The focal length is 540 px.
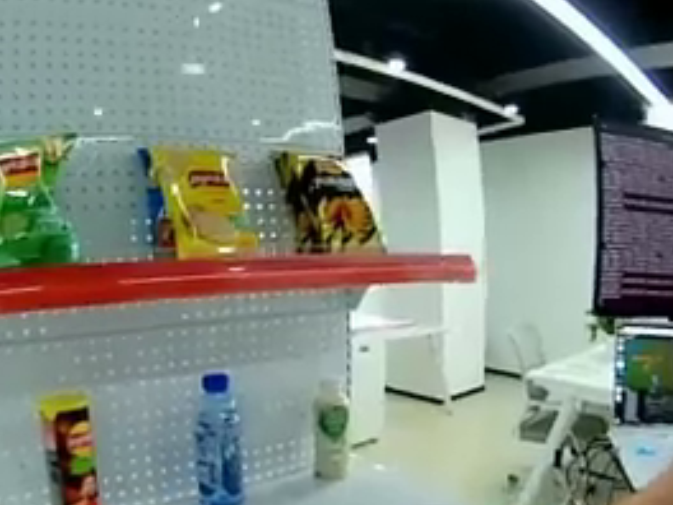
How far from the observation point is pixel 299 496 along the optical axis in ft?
2.610

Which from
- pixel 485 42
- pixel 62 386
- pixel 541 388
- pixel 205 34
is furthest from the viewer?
pixel 485 42

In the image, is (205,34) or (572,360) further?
(572,360)

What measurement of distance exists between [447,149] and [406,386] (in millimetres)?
2132

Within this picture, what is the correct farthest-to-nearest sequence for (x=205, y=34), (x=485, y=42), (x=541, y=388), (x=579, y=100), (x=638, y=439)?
(x=579, y=100) → (x=485, y=42) → (x=541, y=388) → (x=638, y=439) → (x=205, y=34)

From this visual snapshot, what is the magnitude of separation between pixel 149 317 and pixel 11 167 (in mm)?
362

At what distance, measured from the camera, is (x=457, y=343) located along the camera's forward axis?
464.6cm

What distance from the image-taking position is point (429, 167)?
15.194 ft

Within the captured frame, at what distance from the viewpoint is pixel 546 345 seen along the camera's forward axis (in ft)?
15.977

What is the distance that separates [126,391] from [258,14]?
27.83 inches

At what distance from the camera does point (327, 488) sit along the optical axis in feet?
2.713

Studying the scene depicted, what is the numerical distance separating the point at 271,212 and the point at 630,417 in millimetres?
865

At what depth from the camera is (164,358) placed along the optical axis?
78.1cm

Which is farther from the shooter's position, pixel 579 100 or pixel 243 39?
pixel 579 100

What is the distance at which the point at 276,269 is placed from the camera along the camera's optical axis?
564 mm

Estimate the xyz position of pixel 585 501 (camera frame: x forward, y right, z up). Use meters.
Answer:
(2.430, 1.408, -1.205)

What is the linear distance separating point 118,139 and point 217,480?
1.766ft

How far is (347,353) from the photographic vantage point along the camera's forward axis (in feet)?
3.307

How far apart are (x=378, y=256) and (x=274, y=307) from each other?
0.303 m

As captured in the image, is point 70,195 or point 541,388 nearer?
point 70,195

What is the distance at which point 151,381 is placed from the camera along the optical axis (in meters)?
0.764

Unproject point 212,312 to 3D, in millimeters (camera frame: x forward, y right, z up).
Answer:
(838, -197, -95)

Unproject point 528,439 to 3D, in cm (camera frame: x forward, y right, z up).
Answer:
(251.6, 103.0, -89.0)
